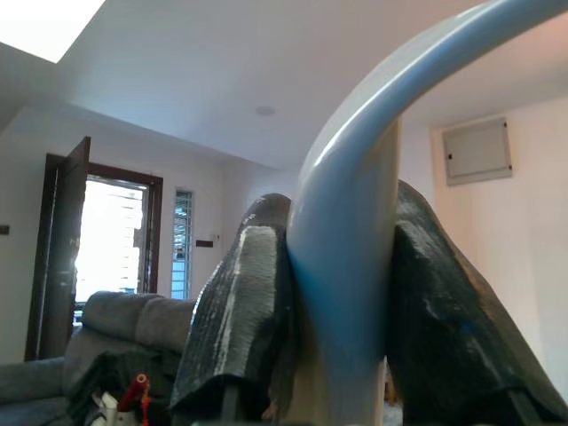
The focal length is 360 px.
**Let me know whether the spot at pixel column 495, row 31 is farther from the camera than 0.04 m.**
yep

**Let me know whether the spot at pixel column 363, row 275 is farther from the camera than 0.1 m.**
nope

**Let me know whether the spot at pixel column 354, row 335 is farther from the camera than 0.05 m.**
yep

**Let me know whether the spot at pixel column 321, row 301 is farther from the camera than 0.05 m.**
yep

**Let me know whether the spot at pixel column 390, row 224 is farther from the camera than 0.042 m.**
yep

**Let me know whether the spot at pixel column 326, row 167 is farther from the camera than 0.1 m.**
nope

